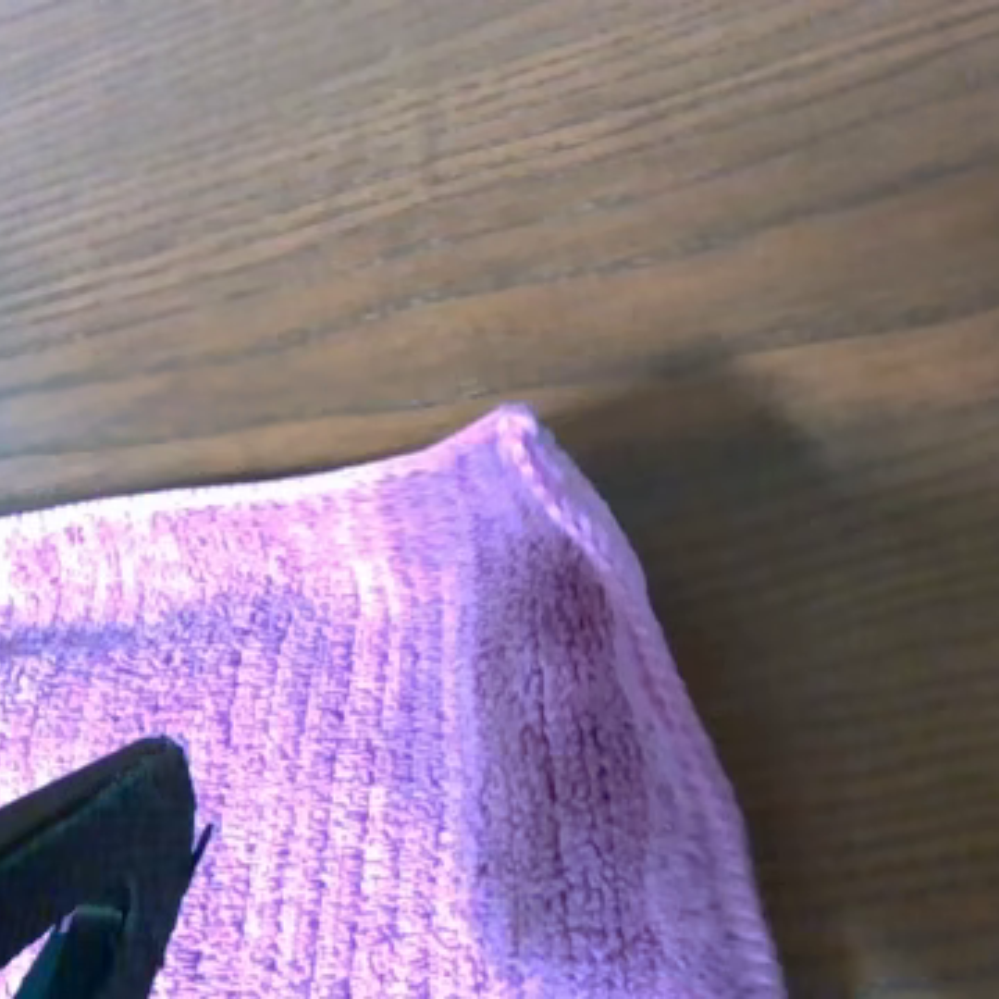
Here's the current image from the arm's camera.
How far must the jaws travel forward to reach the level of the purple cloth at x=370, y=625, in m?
I'd say 0.071 meters.
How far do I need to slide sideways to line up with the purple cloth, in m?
About 0.048 meters to the left, I think.
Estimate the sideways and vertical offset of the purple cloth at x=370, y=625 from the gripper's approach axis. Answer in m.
Move 0.048 meters to the left and 0.021 meters down.
